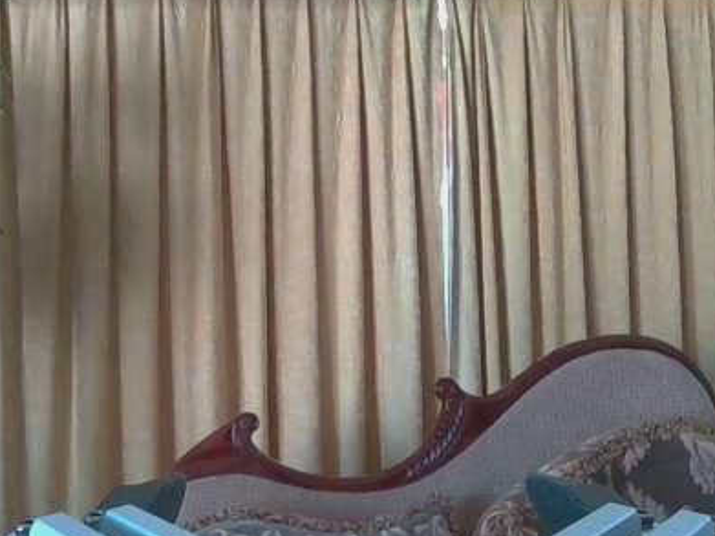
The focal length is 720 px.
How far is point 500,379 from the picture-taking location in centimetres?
256.8

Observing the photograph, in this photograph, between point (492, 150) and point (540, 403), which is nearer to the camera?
point (540, 403)

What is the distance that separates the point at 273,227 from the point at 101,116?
707mm

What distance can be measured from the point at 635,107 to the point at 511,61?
50.2cm

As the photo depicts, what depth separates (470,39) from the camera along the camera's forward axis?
8.909ft

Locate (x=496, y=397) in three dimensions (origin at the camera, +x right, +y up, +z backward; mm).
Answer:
(392, -370, -2043)

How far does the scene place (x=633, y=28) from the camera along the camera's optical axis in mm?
2821

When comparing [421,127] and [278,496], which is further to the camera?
[421,127]

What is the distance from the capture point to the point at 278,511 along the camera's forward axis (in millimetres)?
1799

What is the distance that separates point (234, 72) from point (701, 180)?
1766 millimetres

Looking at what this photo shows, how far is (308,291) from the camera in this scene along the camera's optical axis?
8.232ft

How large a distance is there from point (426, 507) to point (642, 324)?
133.2 centimetres

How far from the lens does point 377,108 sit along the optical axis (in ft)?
8.595

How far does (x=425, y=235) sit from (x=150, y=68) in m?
1.122

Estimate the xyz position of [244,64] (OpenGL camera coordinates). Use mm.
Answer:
(-403, 712, -2576)

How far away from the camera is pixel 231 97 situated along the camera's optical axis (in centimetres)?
255.9

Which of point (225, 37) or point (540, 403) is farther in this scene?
point (225, 37)

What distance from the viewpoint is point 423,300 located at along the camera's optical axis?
100.43 inches

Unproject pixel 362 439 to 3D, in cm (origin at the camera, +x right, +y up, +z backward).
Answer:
(1.8, -60.4, -249.6)

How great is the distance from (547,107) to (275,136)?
1.015m

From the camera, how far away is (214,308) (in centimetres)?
247.4
